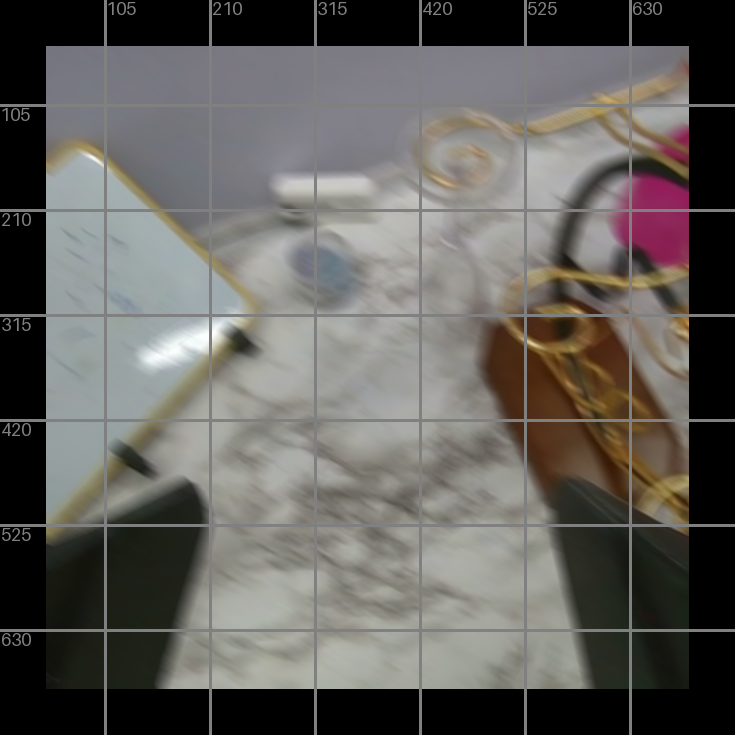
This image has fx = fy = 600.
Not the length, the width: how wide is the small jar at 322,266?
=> ~5.6cm
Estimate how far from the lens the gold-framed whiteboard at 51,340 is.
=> ~50.7cm
